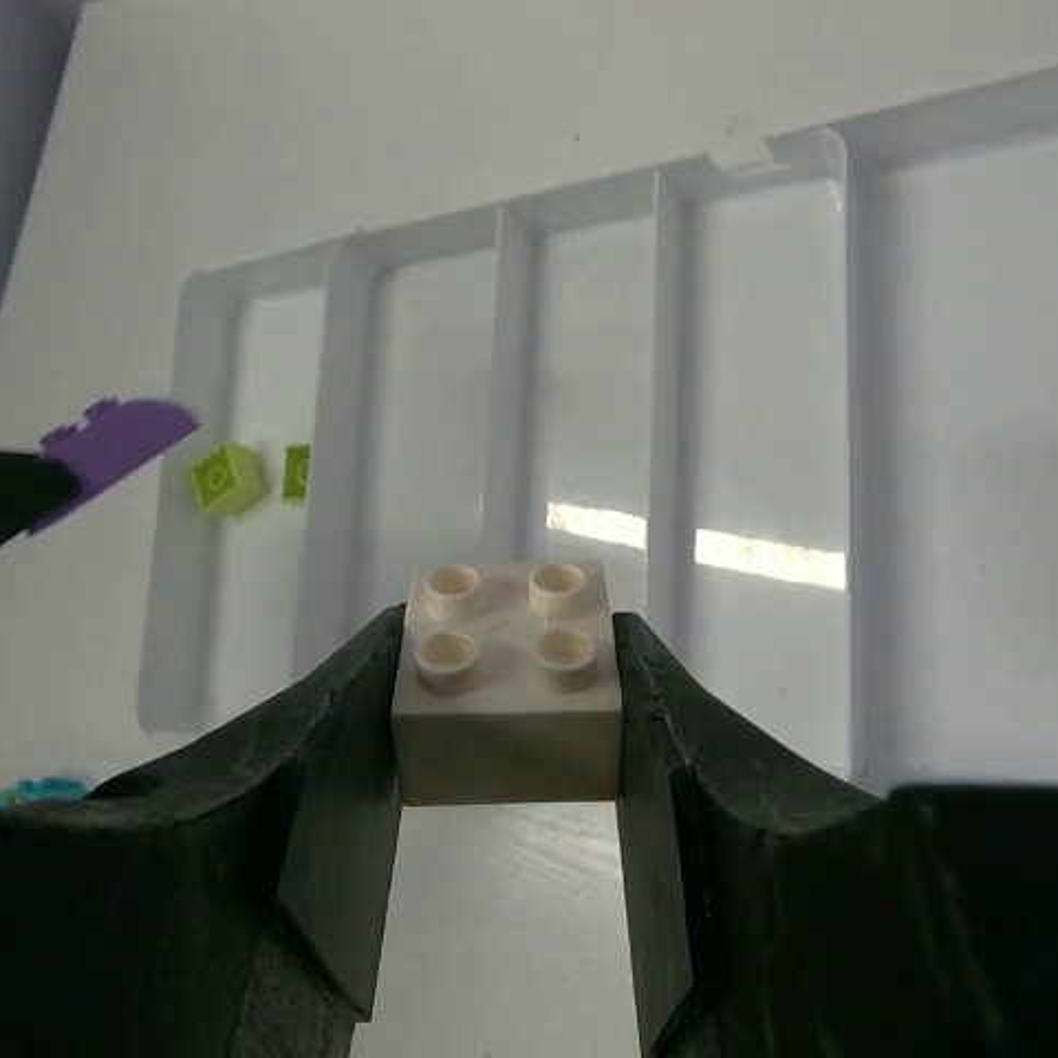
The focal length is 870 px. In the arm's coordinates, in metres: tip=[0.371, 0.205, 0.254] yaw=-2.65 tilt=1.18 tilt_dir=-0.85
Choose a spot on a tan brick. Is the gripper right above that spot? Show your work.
Tan brick: pixel (508, 684)
Going straight down, the gripper lands at: (513, 631)
Offset right in the picture ≈ 0.013 m
Offset up in the picture ≈ -0.010 m
Picture right, in the arm's axes = (cos(yaw), sin(yaw)) = (cos(-2.65), sin(-2.65)) = (-0.882, -0.472)
Picture up, in the arm's axes = (-sin(yaw), cos(yaw)) = (0.472, -0.882)
Move = offset right × picture right + offset up × picture up = 0.013 × (-0.882, -0.472) + (-0.010) × (0.472, -0.882) = (-0.016, 0.003) m
Goal = tip + move = (0.371, 0.205) + (-0.016, 0.003) = (0.355, 0.208) m
Length of the move = √((-0.016)² + 0.003²) = 0.016 m
Lined up (within 0.02 m)? 0.016 < 0.02, so yes
